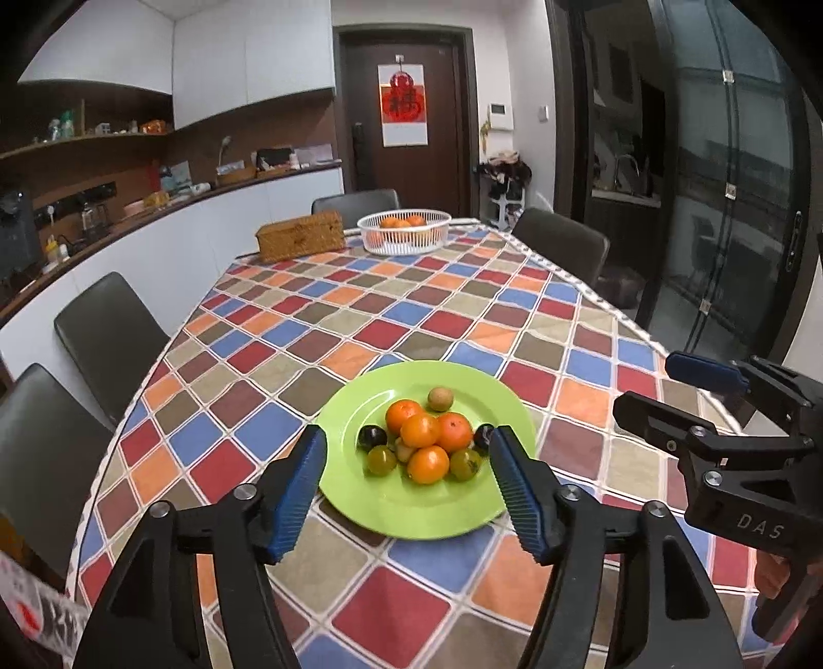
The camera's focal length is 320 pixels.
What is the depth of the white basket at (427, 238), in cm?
85.0
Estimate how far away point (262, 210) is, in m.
1.604
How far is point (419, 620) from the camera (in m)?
0.166
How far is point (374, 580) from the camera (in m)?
0.195
